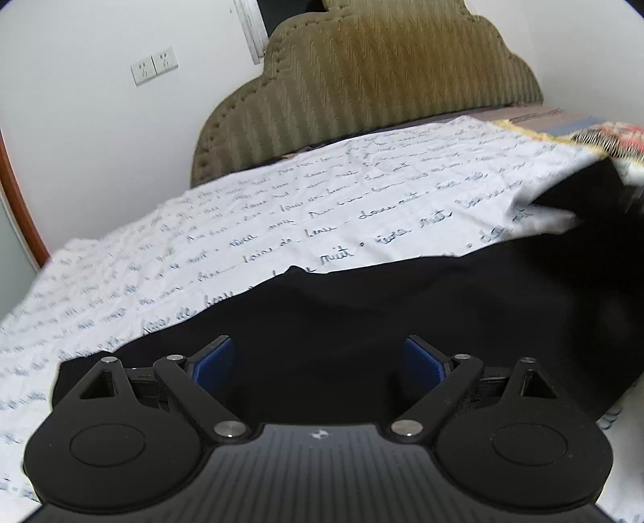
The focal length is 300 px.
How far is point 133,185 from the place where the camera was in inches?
38.31

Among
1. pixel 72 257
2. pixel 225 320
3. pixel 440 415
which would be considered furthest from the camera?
pixel 72 257

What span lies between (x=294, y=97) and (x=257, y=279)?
0.903m

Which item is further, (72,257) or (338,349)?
(72,257)

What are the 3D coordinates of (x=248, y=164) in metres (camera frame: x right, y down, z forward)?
(-0.251, -0.378, 1.017)

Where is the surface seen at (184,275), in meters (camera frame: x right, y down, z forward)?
(-0.171, 0.008, 0.357)

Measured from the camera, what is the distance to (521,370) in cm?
7.8

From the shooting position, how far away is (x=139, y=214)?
3.369ft

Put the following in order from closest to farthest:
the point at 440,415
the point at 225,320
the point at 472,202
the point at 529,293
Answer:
the point at 440,415 < the point at 529,293 < the point at 225,320 < the point at 472,202

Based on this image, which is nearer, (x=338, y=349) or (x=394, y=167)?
(x=338, y=349)

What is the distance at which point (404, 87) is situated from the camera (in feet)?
3.371

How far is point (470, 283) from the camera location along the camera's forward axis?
0.203 meters

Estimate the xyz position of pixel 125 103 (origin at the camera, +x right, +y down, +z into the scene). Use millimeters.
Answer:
(-724, -624, 827)

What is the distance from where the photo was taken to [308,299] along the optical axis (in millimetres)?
233

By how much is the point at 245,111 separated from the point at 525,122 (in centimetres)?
102.6

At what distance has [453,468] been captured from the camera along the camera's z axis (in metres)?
0.045

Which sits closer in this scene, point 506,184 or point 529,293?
point 529,293

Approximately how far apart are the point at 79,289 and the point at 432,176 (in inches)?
25.33

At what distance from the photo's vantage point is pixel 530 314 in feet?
0.533

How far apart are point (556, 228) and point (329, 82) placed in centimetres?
98.6

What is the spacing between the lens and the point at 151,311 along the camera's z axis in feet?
1.001

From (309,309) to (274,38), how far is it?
3.560 ft

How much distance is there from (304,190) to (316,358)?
0.367 metres
